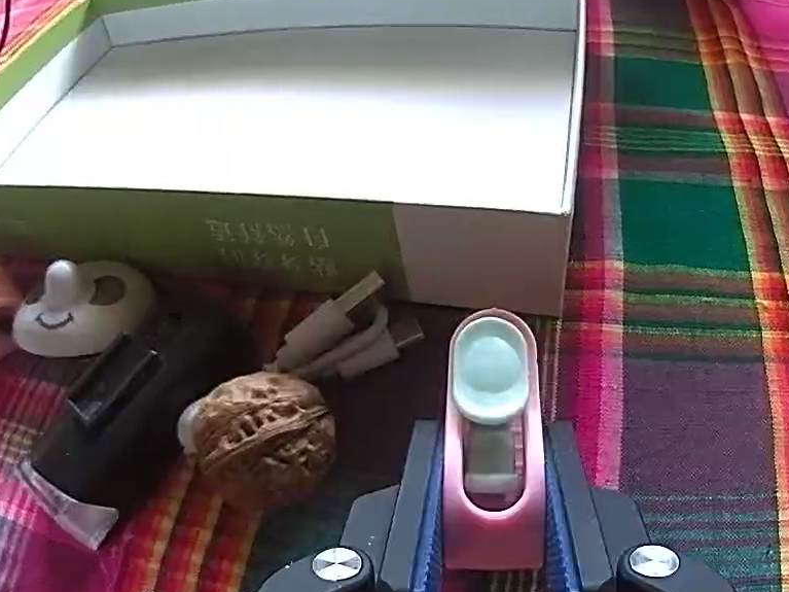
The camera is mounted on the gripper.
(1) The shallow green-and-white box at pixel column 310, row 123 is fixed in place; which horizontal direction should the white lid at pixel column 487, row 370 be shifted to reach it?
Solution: left
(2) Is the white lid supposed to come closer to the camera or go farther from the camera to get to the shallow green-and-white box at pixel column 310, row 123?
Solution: farther
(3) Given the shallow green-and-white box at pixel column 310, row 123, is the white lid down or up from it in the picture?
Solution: down
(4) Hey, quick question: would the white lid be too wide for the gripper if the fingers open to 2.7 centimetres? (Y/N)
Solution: N
